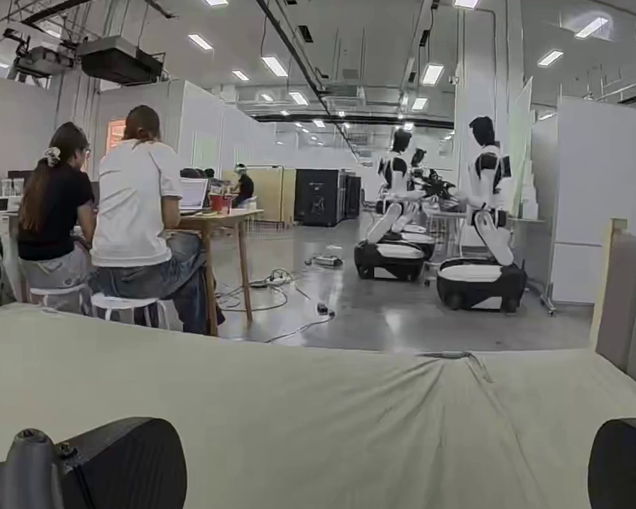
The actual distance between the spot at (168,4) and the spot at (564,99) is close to 7.33 meters.
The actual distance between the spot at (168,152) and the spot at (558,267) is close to 2.77 meters.
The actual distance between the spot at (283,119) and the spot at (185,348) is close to 7.33 meters.
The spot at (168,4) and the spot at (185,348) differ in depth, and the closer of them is the spot at (185,348).
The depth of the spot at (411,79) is 7.15 meters.
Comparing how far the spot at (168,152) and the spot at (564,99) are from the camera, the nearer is the spot at (168,152).
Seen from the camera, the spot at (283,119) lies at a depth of 7.51 meters.
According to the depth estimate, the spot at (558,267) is 2.44 meters from the camera.
